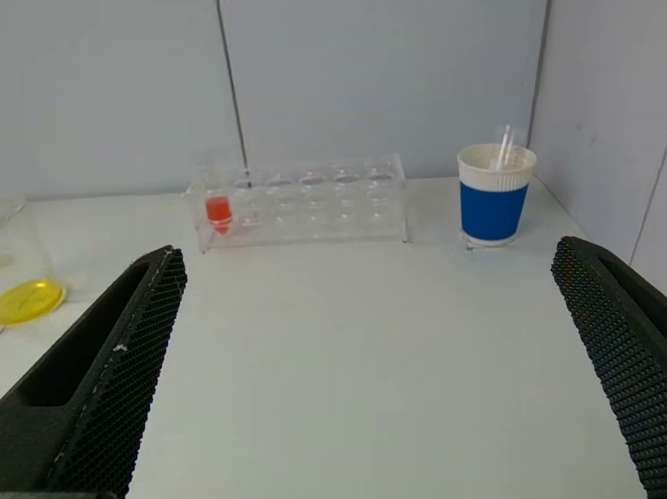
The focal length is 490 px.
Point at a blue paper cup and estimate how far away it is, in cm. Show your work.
Pixel: (494, 190)
Endpoints: (496, 144), (501, 245)
Size in the image = √((501 − 496)² + (245 − 144)²) = 101 px
Actual size ≈ 10.8 cm
Depth = focal length × actual size ÷ size in the image = 490 × 10.8 ÷ 101 = 52.4 cm
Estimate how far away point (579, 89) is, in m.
0.530
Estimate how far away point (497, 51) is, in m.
0.615
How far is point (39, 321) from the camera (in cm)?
47.6
